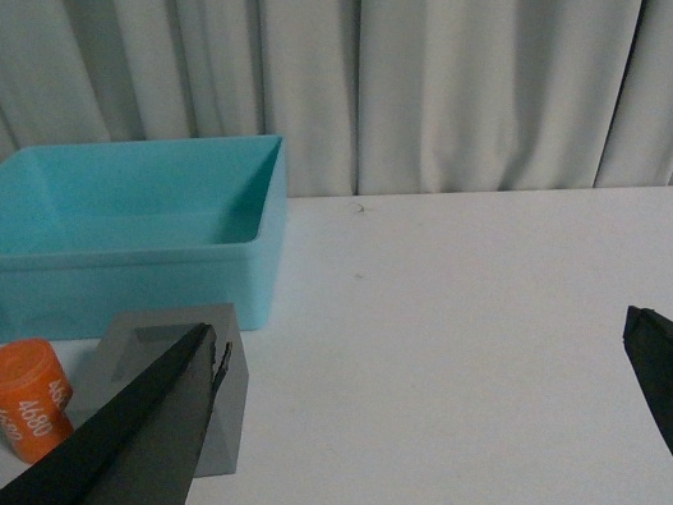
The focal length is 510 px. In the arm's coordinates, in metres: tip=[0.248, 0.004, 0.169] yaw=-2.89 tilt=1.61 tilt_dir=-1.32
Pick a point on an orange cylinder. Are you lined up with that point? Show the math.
Orange cylinder: pixel (26, 400)
Going straight down, the gripper lands: below the picture
Offset right in the picture ≈ -0.233 m
Offset up in the picture ≈ 0.157 m
Picture right, in the arm's axes = (cos(yaw), sin(yaw)) = (cos(-2.89), sin(-2.89)) = (-0.969, -0.249)
Picture up, in the arm's axes = (-sin(yaw), cos(yaw)) = (0.249, -0.969)
Move = offset right × picture right + offset up × picture up = -0.233 × (-0.969, -0.249) + 0.157 × (0.249, -0.969) = (0.265, -0.094) m
New position = tip + move = (0.248, 0.004) + (0.265, -0.094) = (0.513, -0.090) m
Distance to move = √(0.265² + (-0.094)²) = 0.281 m
Lined up (within 0.02 m)? 0.281 ≥ 0.02, so no
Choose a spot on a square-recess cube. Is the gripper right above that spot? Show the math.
Square-recess cube: pixel (226, 419)
Going straight down, the gripper lands: below the picture
Offset right in the picture ≈ -0.103 m
Offset up in the picture ≈ 0.158 m
Picture right, in the arm's axes = (cos(yaw), sin(yaw)) = (cos(-2.89), sin(-2.89)) = (-0.969, -0.249)
Picture up, in the arm's axes = (-sin(yaw), cos(yaw)) = (0.249, -0.969)
Move = offset right × picture right + offset up × picture up = -0.103 × (-0.969, -0.249) + 0.158 × (0.249, -0.969) = (0.139, -0.127) m
New position = tip + move = (0.248, 0.004) + (0.139, -0.127) = (0.387, -0.123) m
Distance to move = √(0.139² + (-0.127)²) = 0.188 m
Lined up (within 0.02 m)? 0.188 ≥ 0.02, so no
